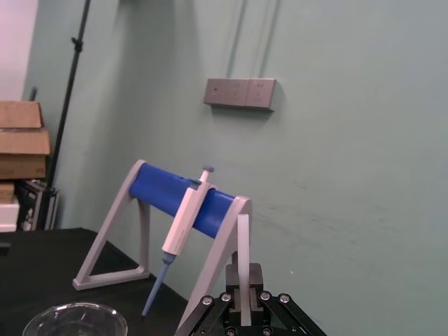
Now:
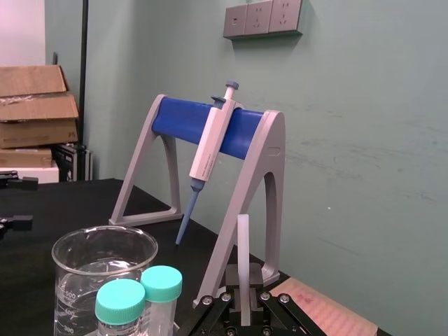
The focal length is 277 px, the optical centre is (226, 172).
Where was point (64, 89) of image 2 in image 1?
[38, 126]
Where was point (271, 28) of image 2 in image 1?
[247, 102]
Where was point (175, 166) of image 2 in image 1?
[147, 227]
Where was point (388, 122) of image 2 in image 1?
[345, 198]
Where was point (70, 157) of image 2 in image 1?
[34, 194]
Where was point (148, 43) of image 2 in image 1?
[131, 94]
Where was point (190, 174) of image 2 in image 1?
[163, 248]
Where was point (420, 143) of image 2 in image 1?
[371, 220]
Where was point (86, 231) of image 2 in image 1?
[56, 309]
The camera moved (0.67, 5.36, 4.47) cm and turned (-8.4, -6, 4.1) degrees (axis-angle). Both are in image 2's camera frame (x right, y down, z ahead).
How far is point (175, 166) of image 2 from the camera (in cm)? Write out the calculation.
In image 1: (147, 227)
Lens distortion: small
Without the rotation = (147, 227) rotated by (8.4, 6, -4.1) degrees = (181, 189)
Shift in y = 189 - 166 = 23 px
Pixels from centre = 189 - 172 = 17 px
Depth = (focal length × move down - pixels from centre × move ahead) / shift = (277 × 5.36 - 17 × 4.47) / 23 = (1484.72 - 75.99) / 23 = 1408.73 / 23 = 61.2 cm
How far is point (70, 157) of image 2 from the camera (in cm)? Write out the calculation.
In image 1: (34, 194)
Lens distortion: small
Without the rotation = (34, 194) rotated by (8.4, 6, -4.1) degrees = (75, 165)
Shift in y = 165 - 157 = 8 px, too small to triangulate
Estimated depth ≈ 168.3 cm
